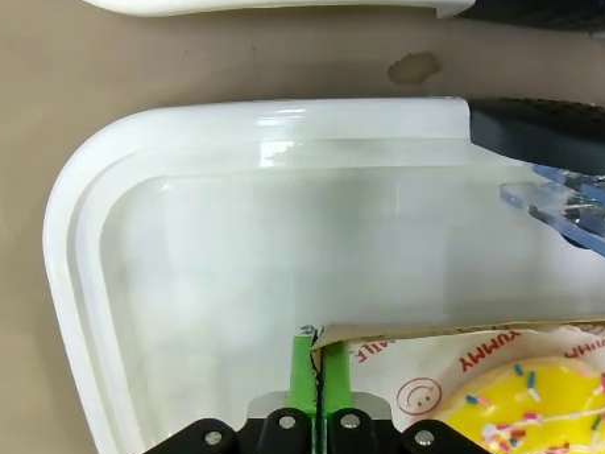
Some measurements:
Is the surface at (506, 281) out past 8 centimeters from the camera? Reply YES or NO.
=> YES.
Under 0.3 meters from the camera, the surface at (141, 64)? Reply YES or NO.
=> YES.
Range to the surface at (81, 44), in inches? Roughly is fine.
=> 6
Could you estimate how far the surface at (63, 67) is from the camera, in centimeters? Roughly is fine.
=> 15
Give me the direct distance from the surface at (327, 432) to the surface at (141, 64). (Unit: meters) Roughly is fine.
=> 0.12
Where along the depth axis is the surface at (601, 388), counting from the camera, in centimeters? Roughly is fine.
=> 14
